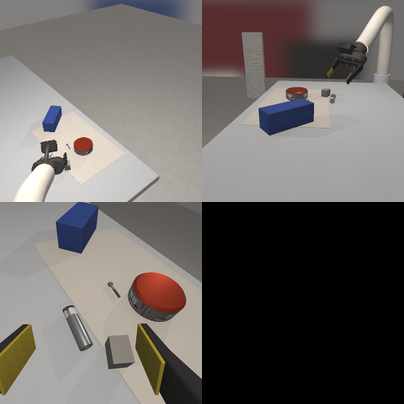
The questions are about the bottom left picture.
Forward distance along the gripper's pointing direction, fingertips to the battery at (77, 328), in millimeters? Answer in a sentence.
In the gripper's forward direction, the gap from the tips to the battery at (77, 328) measures 59 millimeters.
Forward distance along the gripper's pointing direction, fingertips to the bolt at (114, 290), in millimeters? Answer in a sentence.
In the gripper's forward direction, the gap from the tips to the bolt at (114, 290) measures 137 millimeters.
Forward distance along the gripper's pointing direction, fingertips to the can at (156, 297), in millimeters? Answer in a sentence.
In the gripper's forward direction, the gap from the tips to the can at (156, 297) measures 97 millimeters.
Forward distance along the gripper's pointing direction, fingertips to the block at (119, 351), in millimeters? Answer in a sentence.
In the gripper's forward direction, the gap from the tips to the block at (119, 351) measures 30 millimeters.
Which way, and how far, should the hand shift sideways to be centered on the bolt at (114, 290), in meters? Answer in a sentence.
The left-right offset of the bolt at (114, 290) with respect to the end effector is 0.041 meters to the right.
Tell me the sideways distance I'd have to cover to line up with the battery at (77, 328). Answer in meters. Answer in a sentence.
Lining my fingers up with the battery at (77, 328) takes a sideways move of 0.016 meters to the left.
